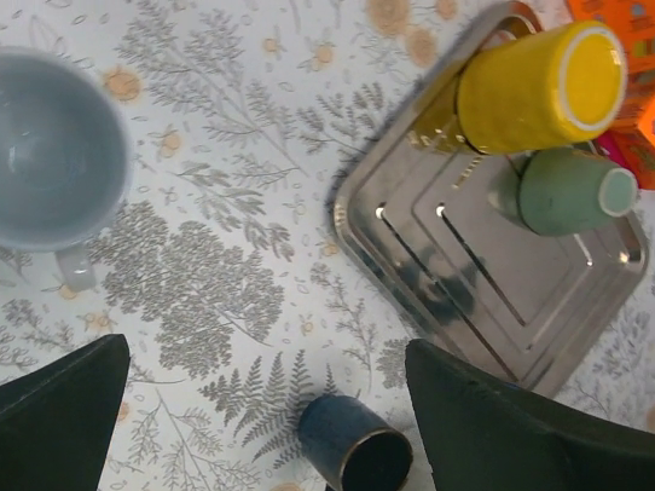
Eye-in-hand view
Q: which closer to fingertip, the white speckled mug @ (22, 146) or the metal tray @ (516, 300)
A: the white speckled mug
Q: How far do the arm's fingertips sit from the dark blue mug @ (369, 457)?
A: 26.8 centimeters
Q: Estimate how far the green mug @ (573, 191) sits to the left or right of the gripper tips.
A: right: 26.4 centimeters
Q: remaining end effector advance to the green mug @ (573, 191)?
A: 24.6 centimeters
